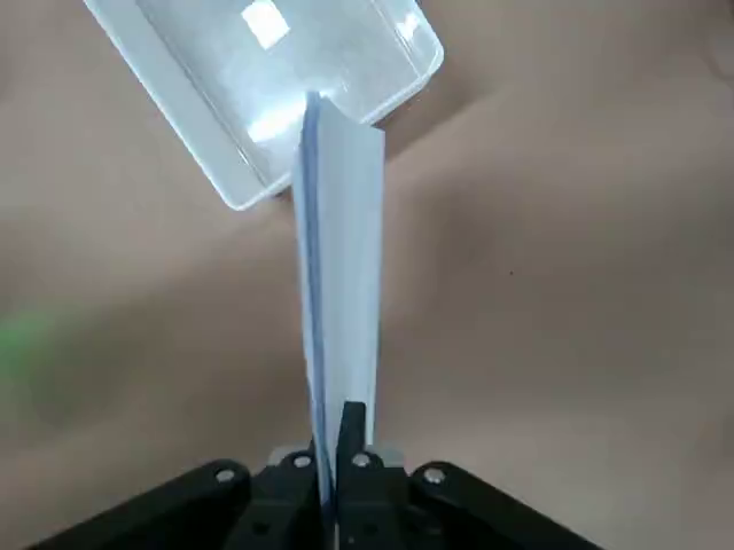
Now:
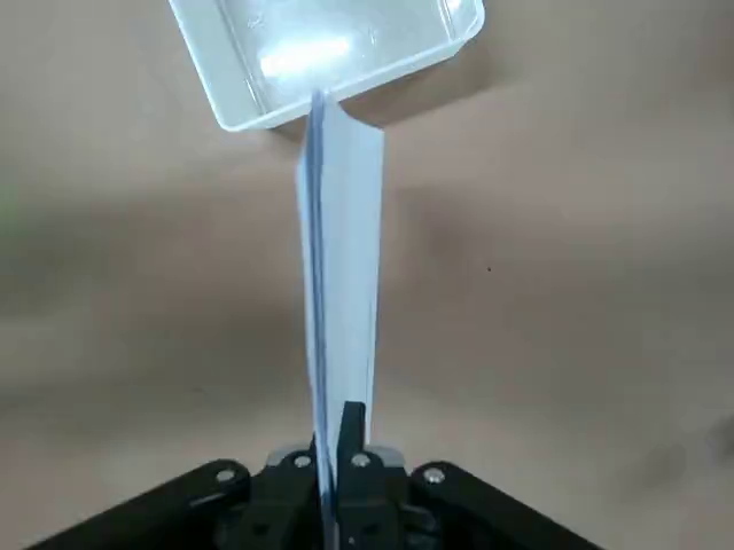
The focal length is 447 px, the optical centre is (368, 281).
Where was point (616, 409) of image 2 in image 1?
[673, 383]
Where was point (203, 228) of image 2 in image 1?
[232, 299]
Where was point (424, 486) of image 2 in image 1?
on the gripper
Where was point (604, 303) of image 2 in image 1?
[631, 280]
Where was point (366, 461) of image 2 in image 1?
on the gripper
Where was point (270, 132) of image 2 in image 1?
[275, 200]
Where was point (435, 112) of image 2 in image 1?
[421, 142]
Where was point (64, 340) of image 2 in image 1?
[128, 433]
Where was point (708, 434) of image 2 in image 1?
out of view
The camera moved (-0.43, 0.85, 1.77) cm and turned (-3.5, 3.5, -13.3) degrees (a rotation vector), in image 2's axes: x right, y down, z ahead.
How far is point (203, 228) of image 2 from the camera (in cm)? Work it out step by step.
In image 1: (232, 299)
Lens distortion: small
With the camera's turn undone = (232, 299) rotated by (3.5, -3.5, 13.3) degrees = (204, 236)
Disparity in y = 236 - 228 = 8 px, too small to triangulate
Estimated depth ~ 51.9 cm
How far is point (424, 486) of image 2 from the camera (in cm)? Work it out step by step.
In image 1: it moves with the camera, so can't triangulate
Estimated depth ~ 10.2 cm
